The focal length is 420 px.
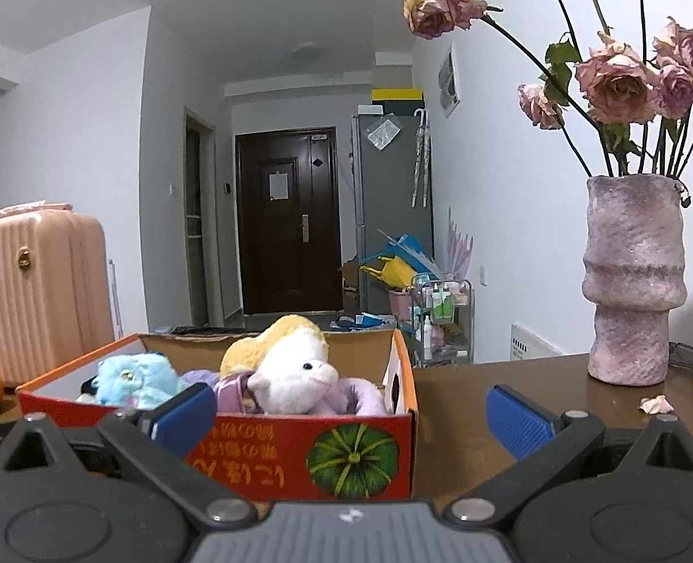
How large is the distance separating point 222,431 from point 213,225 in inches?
154.99

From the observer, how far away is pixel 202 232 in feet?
12.84

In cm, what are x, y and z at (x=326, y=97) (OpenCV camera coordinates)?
(-24.0, -211.2, 446.7)

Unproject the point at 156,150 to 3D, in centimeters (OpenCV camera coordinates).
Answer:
(-139.4, -96.1, 273.0)

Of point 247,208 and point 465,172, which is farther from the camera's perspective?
point 247,208

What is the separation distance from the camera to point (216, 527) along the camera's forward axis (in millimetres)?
52

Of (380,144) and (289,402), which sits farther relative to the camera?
(380,144)

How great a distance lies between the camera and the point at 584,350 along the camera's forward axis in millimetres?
902

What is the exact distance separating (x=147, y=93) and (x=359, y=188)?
1699mm

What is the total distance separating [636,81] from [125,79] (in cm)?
308.3

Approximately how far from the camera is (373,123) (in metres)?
2.87

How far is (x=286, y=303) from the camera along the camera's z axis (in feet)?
15.73

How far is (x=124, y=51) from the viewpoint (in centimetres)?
237.7

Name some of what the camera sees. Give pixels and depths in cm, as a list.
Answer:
- blue plush [136, 381]: 29.7 cm
- white plush [296, 378]: 29.0 cm

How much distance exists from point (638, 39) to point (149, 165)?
9.430 ft

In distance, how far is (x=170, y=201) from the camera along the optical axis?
299.9cm

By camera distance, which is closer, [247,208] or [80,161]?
[80,161]

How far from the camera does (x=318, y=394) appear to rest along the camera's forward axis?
28.9 centimetres
